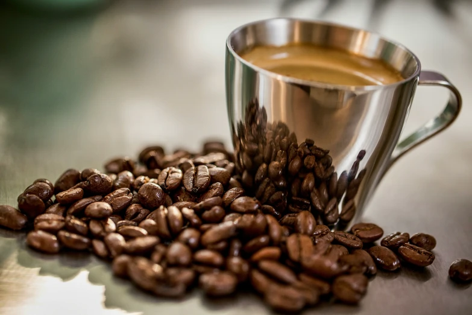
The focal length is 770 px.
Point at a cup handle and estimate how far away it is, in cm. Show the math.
Location: (436, 120)
Endpoints: (391, 164), (450, 83)
Size in the image = √((450 - 391)² + (164 - 83)²) = 100 px
True size ≈ 3.5 cm
Distance = focal length × true size / size in the image = 770 × 3.5 / 100 = 26.9 cm
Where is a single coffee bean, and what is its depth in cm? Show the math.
Location: (218, 283)
Endpoints: (198, 283), (237, 283)
Size in the image = 237 - 198 = 39 px
True size ≈ 1.1 cm
Distance = focal length × true size / size in the image = 770 × 1.1 / 39 = 21.7 cm
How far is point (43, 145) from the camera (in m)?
0.304
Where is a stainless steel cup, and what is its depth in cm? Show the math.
Location: (321, 119)
Endpoints: (229, 116), (449, 123)
Size in the image = √((449 - 229)² + (123 - 116)²) = 220 px
True size ≈ 7.1 cm
Distance = focal length × true size / size in the image = 770 × 7.1 / 220 = 24.9 cm
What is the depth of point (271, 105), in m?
0.241
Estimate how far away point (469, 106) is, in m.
0.367
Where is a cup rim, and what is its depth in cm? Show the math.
Location: (314, 82)
Endpoints: (226, 44), (419, 72)
Size in the image = √((419 - 226)² + (72 - 44)²) = 195 px
True size ≈ 5.8 cm
Distance = focal length × true size / size in the image = 770 × 5.8 / 195 = 22.9 cm
